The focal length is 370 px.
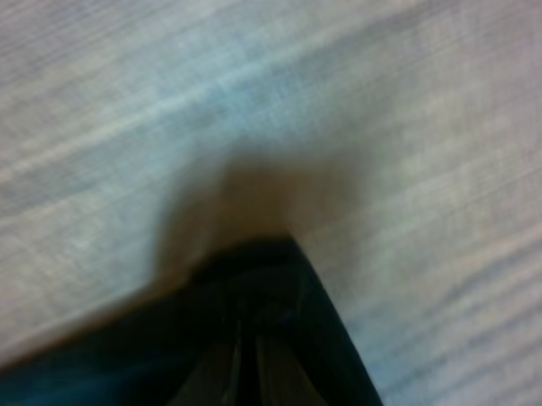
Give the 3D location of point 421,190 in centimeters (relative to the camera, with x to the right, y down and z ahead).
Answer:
(5.0, -0.4, 12.4)

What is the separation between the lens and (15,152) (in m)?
0.119

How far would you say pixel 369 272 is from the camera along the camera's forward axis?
0.413ft

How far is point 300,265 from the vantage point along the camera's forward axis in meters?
0.123

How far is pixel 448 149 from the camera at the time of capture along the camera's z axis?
123 mm

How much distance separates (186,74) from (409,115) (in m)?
0.074

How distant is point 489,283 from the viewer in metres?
0.127

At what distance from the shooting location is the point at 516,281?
12.8 cm

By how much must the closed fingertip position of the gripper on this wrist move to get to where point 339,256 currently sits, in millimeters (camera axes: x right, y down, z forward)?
(29, -16, 30)

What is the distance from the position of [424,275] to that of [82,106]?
0.420 ft

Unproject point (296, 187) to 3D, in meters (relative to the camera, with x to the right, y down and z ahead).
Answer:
(0.008, -0.005, 0.123)

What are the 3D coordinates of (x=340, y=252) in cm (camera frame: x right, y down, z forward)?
(2.3, 1.7, 12.5)

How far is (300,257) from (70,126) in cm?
8.9

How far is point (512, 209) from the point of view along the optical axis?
0.411ft

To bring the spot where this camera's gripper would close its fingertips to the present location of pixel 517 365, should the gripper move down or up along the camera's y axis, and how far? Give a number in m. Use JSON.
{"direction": "down", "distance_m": 0.021}

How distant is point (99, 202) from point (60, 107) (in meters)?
0.034

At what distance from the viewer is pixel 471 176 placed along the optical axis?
12.4cm

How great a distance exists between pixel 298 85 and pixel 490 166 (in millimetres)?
68

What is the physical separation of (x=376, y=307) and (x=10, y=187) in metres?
0.132

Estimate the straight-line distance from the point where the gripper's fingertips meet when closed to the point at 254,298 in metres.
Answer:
0.026

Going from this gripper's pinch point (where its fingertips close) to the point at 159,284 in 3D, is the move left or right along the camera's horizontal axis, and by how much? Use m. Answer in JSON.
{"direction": "left", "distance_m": 0.032}

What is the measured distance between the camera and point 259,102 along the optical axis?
120mm
